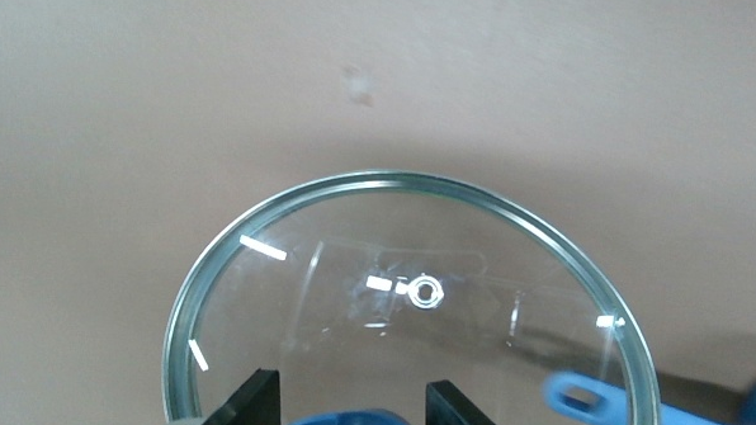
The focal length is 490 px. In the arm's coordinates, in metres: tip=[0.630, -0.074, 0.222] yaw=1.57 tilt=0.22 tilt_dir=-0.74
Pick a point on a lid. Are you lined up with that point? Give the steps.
Lid: at (349, 307)
Spot straight below the gripper: (354, 390)
Error right in the picture ≈ -0.069 m
Error up in the picture ≈ -0.112 m, after correcting for the viewing angle (in raw pixels, the point is above the landing spot)
Picture right, in the arm's axes = (cos(yaw), sin(yaw)) = (cos(1.57), sin(1.57)) = (0.001, 1.000)
Picture up, in the arm's axes = (-sin(yaw), cos(yaw)) = (-1.000, 0.001)
Move = error right * picture right + error up * picture up = -0.069 * (0.001, 1.000) + (-0.112) * (-1.000, 0.001) = (0.112, -0.069) m
Goal = tip + move = (0.630, -0.074) + (0.112, -0.069) = (0.742, -0.143) m
Distance to move = sqrt(0.112^2 + (-0.069)^2) = 0.132 m
Lined up (within 0.02 m)? 0.132 >= 0.02, so no
